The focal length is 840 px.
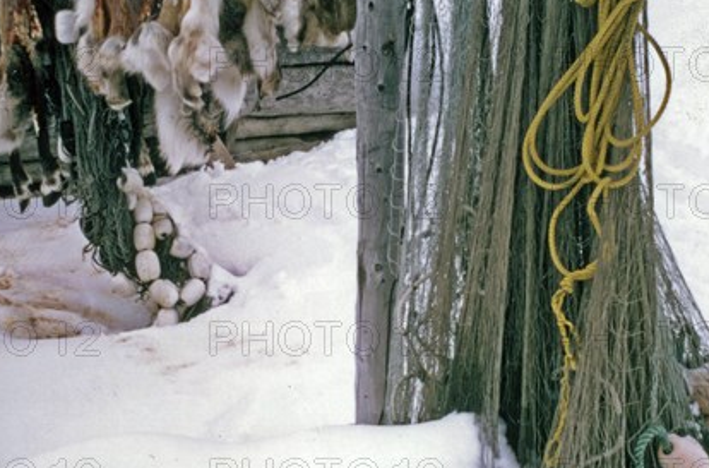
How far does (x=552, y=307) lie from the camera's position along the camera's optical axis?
4.49 ft

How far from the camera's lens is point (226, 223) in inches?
159

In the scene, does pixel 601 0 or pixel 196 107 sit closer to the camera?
pixel 601 0

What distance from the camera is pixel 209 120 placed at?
2208mm

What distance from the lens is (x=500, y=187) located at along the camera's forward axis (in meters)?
1.37

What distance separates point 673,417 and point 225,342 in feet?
6.70

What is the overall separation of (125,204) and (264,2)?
1.21 m

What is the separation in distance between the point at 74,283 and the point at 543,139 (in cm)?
269

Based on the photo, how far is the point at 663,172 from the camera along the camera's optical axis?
4.18m

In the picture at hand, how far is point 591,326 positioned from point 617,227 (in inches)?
6.3

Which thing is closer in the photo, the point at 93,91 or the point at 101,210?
the point at 93,91

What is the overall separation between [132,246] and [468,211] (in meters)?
2.01

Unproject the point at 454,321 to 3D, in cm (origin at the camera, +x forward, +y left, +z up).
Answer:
(151, -18, -16)

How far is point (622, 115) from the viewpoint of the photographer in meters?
1.28

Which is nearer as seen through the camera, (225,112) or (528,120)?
(528,120)

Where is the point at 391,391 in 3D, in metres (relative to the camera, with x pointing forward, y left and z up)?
(1.84, -0.08, -0.35)

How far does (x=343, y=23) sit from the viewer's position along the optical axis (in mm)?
2467

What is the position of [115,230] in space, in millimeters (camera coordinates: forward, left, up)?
(3101, 874, 12)

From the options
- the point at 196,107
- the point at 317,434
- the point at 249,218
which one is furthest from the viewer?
the point at 249,218

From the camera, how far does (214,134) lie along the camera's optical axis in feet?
7.34

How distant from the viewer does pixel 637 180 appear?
4.25 feet

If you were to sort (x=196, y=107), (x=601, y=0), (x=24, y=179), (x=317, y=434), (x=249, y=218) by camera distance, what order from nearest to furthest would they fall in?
(x=601, y=0)
(x=317, y=434)
(x=196, y=107)
(x=24, y=179)
(x=249, y=218)

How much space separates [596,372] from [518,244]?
0.25 meters
